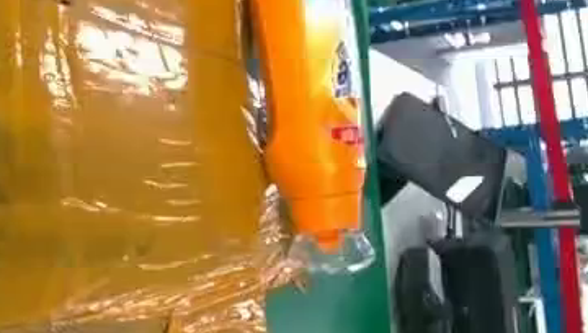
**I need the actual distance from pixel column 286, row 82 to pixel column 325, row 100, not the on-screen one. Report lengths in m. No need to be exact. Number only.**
0.03

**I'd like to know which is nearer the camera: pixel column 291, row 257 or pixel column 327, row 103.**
pixel column 327, row 103

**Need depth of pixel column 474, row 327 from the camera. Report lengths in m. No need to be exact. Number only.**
0.96

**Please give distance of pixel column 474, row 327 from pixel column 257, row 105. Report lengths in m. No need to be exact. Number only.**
0.54

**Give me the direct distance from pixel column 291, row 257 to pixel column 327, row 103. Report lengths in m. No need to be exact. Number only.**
0.15

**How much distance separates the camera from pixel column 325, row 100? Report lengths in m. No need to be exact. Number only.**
0.50

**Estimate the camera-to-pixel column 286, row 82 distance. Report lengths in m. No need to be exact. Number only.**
0.51

